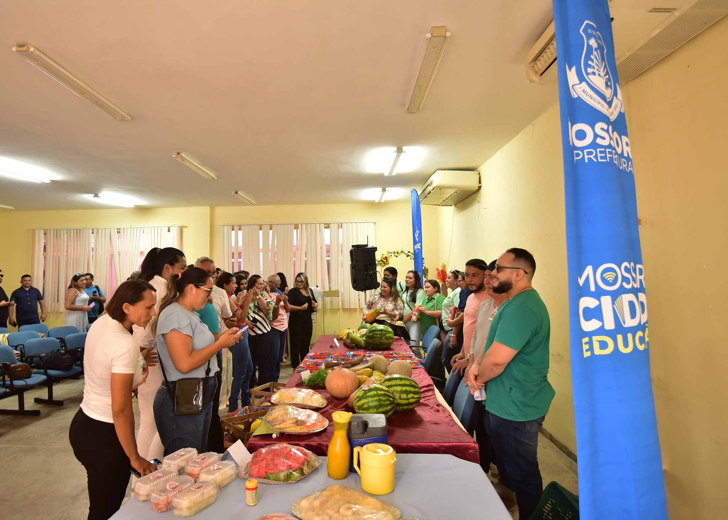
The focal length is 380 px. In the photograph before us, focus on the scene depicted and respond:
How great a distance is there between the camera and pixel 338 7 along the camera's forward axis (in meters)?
2.38

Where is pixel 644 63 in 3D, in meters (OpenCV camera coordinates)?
(1.86, -1.31, 2.55)

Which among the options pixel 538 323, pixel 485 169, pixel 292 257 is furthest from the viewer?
pixel 292 257

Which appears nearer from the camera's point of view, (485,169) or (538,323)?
(538,323)

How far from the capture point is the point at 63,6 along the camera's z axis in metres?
2.31

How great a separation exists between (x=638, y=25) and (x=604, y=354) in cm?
198

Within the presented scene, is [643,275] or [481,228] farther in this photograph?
[481,228]

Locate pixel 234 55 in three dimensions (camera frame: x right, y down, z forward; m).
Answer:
(-0.97, -1.54, 2.88)

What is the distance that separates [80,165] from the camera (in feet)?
18.4

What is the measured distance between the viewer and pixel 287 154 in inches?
211

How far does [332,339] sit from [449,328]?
5.36 ft

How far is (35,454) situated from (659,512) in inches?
191

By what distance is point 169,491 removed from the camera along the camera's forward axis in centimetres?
135

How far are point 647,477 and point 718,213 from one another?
157 cm

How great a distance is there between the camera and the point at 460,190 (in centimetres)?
624

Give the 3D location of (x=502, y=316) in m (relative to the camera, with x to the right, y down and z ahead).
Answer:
(0.78, 0.32, 2.16)

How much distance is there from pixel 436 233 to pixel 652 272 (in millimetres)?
6494

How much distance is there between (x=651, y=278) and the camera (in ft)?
8.61

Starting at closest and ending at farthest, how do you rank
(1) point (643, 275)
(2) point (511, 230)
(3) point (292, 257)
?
(1) point (643, 275), (2) point (511, 230), (3) point (292, 257)

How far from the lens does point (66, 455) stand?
3.62 metres

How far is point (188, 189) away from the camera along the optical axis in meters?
7.35

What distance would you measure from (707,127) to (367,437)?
2489mm

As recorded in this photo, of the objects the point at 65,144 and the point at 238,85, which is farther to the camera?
the point at 65,144
